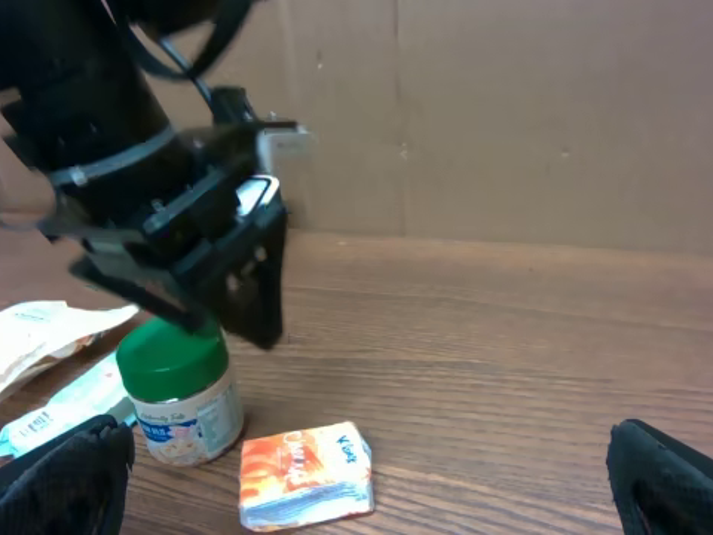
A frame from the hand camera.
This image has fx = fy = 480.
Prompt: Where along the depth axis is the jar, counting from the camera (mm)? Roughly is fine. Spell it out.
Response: Two hundred eighty-eight millimetres

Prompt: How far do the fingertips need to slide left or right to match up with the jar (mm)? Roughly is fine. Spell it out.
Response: One hundred twenty-two millimetres left

